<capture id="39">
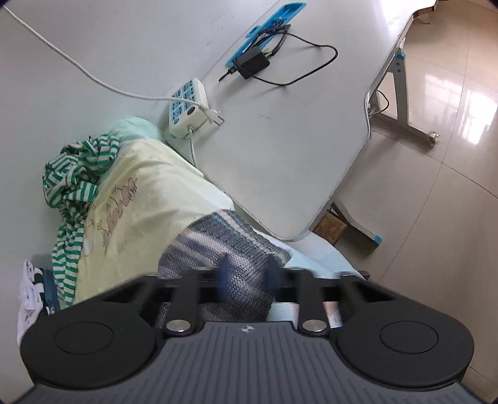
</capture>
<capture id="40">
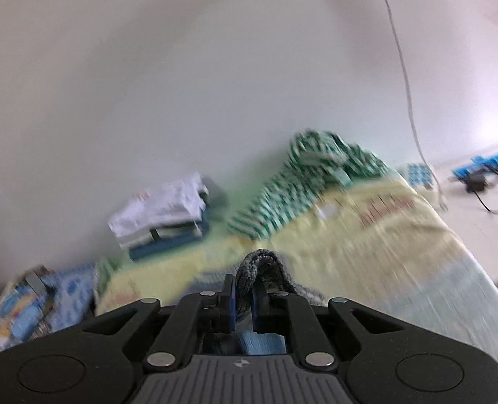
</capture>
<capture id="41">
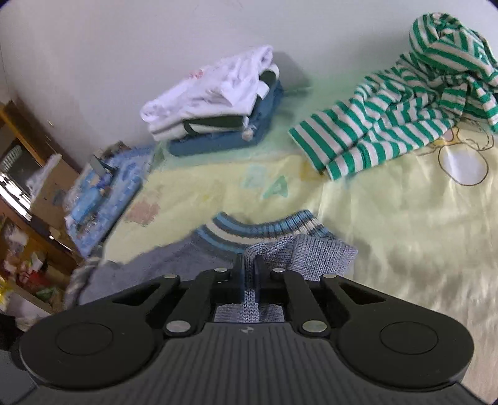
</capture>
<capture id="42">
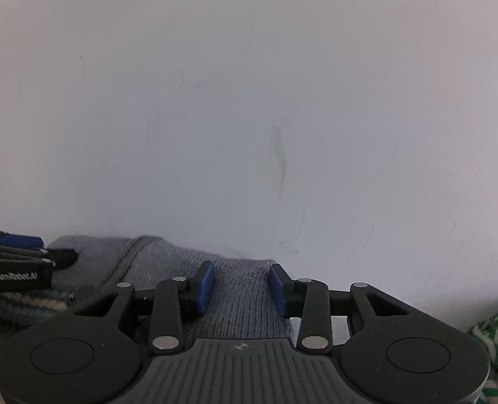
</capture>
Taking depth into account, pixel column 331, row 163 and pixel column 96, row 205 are 11.5 inches apart.
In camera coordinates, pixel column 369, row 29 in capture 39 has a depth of 12.4 inches.
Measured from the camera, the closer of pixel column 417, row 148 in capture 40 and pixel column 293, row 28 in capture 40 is pixel column 293, row 28 in capture 40.
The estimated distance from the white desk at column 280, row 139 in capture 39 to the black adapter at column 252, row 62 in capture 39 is 8.3 inches.
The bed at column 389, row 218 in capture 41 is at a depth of 7.4 inches.
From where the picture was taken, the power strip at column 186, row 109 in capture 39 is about 18.9 inches away.
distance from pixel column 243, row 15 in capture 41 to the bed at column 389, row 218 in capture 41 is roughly 17.3 inches
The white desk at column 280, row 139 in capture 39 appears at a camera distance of 13.7 inches.
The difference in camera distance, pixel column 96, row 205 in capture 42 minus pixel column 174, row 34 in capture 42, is 3.3 inches.
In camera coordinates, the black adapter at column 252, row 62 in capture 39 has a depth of 16.5 inches.
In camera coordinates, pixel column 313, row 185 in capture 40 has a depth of 25.4 inches.
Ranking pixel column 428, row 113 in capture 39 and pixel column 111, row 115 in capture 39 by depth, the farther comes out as pixel column 428, row 113 in capture 39.
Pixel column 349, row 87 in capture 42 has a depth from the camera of 8.0 inches.
